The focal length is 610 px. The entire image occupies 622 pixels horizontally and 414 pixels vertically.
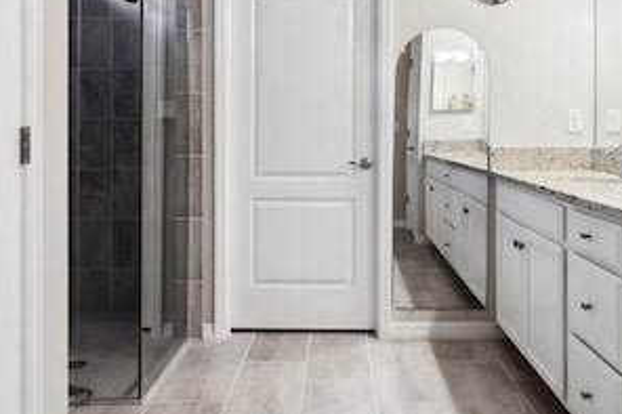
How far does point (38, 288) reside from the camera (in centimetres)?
155

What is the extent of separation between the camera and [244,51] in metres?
3.23

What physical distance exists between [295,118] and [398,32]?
0.72 m

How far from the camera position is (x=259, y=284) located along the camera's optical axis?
11.1ft

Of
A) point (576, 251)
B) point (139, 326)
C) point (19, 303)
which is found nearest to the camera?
point (19, 303)

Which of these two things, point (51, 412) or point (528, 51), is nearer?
point (51, 412)

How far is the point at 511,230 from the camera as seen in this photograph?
2745mm

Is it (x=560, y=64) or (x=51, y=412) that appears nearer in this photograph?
(x=51, y=412)

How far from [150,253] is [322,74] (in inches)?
50.0

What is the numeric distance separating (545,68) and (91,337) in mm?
2641

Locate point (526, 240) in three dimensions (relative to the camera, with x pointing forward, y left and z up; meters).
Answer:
(2.52, -0.91, -0.13)

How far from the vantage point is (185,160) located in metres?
3.23

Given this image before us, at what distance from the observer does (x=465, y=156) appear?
10.3 ft

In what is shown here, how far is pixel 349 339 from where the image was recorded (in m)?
3.28

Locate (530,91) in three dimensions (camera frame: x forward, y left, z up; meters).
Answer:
(3.12, -1.18, 0.62)

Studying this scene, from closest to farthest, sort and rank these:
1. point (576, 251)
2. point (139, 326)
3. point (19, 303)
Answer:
point (19, 303) → point (576, 251) → point (139, 326)

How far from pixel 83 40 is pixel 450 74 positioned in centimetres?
179

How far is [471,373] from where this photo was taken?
9.18ft

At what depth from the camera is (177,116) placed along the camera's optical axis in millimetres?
3172

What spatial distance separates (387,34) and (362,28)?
0.57ft

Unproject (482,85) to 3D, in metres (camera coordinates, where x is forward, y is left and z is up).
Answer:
(3.11, -0.91, 0.65)

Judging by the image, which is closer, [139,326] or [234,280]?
[139,326]

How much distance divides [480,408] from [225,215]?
5.20 ft
